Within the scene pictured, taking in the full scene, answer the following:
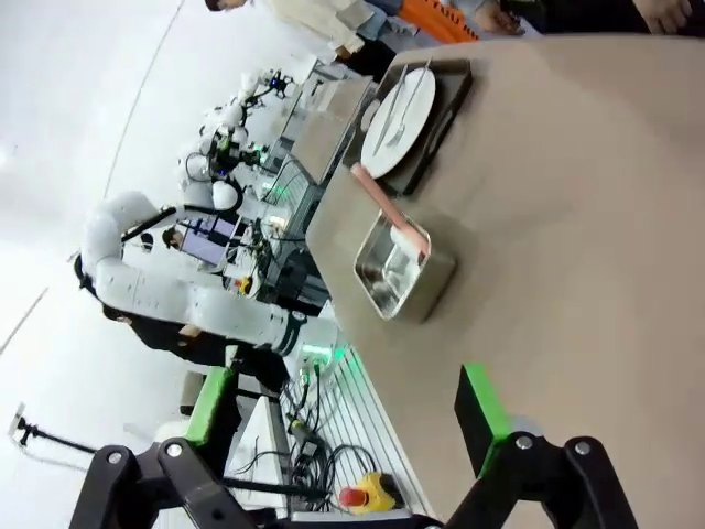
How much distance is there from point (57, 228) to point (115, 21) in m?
2.85

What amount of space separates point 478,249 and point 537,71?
272mm

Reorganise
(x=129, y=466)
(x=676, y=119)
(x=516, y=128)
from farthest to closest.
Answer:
(x=516, y=128) > (x=676, y=119) > (x=129, y=466)

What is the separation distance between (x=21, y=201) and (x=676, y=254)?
6.16 m

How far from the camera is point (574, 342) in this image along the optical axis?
1.057 feet

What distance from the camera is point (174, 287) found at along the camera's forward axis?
89.4cm

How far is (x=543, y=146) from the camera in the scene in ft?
1.40

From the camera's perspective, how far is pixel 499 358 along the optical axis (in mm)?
397

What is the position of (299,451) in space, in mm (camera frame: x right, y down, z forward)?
(-149, 481, 993)

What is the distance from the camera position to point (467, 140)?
573 mm

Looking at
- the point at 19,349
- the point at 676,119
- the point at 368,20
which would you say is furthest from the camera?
the point at 19,349

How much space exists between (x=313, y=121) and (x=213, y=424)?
2.62m

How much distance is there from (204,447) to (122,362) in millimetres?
4188

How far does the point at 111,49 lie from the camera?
3700 millimetres

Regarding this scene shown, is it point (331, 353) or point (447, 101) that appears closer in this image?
point (447, 101)

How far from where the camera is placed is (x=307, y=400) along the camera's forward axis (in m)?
1.08

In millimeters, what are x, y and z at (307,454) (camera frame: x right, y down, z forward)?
(-119, 468, 948)

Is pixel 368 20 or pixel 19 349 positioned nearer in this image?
pixel 368 20

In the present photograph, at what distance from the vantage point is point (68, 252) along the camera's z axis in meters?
4.23

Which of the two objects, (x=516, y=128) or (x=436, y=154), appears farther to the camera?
(x=436, y=154)

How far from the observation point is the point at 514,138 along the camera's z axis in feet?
1.57

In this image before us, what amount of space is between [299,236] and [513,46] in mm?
1656

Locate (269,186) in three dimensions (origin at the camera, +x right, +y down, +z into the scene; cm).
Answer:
(-63.1, -63.2, 287.1)
